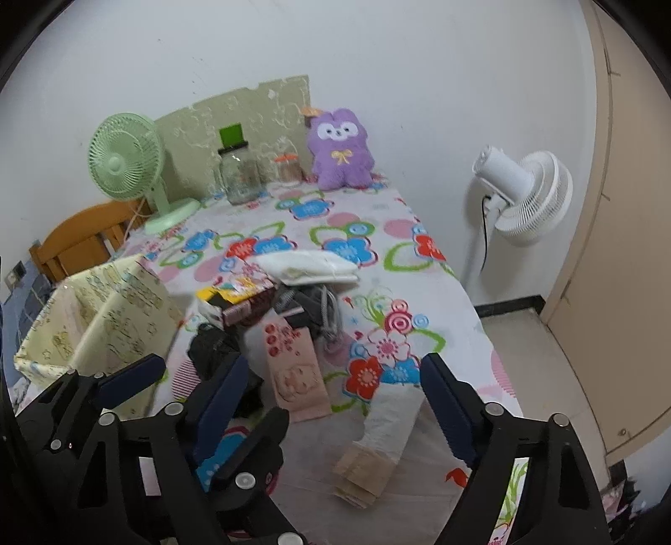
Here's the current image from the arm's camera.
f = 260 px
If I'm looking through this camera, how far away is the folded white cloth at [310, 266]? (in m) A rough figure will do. 0.24 m
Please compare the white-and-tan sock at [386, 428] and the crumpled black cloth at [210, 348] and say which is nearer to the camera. The white-and-tan sock
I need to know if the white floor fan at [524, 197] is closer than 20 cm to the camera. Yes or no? No
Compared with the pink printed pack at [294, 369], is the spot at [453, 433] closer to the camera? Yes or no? Yes
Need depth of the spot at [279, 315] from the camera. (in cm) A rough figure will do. 22 cm
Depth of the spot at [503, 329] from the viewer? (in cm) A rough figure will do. 105 cm
